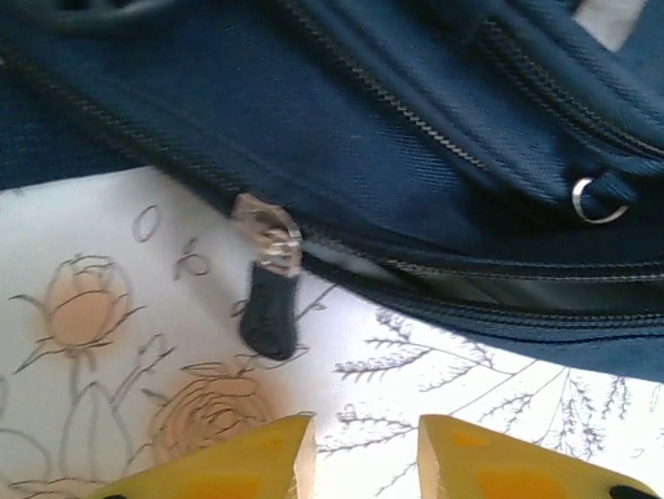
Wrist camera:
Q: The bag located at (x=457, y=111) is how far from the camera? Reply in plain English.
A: Looking through the camera, the bag located at (x=457, y=111) is about 9.1 centimetres away.
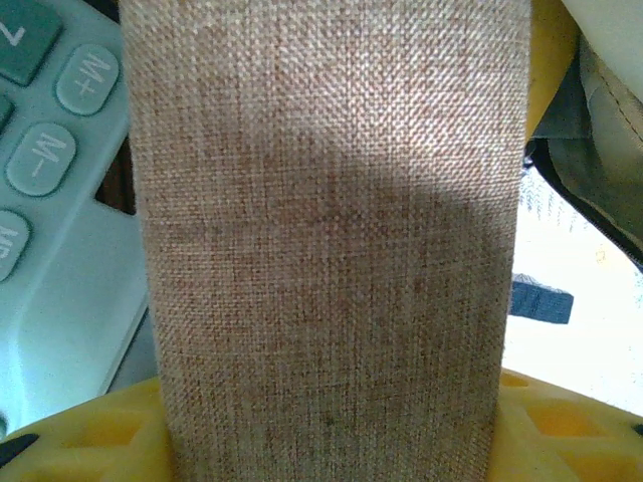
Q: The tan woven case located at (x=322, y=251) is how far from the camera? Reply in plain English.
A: Looking through the camera, the tan woven case located at (x=322, y=251) is about 5.9 centimetres away.
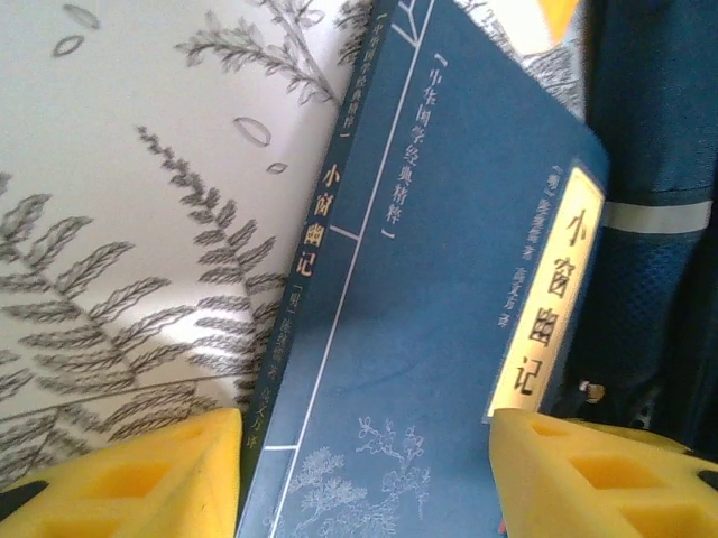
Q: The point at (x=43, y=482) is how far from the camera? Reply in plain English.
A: Looking through the camera, the point at (x=43, y=482) is about 6.4 centimetres away.
